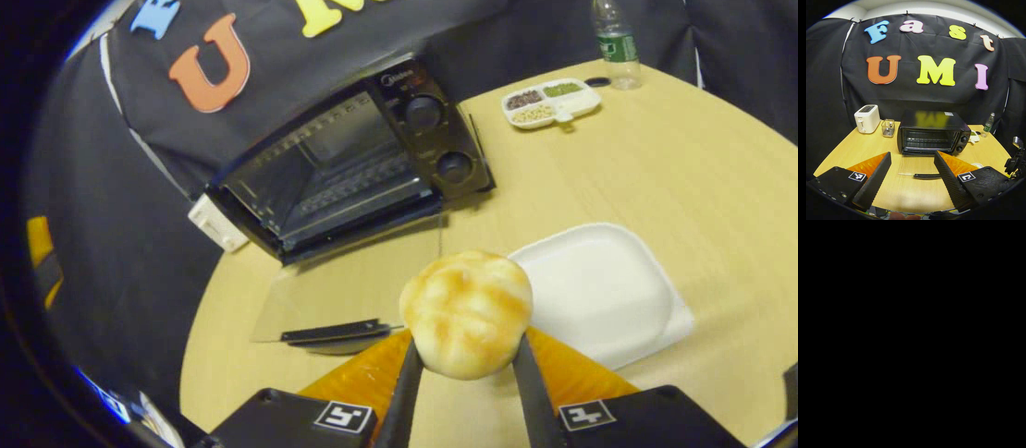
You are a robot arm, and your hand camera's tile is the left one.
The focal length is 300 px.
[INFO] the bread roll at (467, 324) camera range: 114 mm
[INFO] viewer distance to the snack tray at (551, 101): 399 mm
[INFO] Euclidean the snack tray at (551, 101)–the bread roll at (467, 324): 452 mm
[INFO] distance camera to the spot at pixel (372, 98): 270 mm
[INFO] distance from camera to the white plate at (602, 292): 192 mm
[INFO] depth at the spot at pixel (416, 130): 288 mm
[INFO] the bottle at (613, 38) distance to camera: 274 mm
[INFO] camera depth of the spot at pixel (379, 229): 383 mm
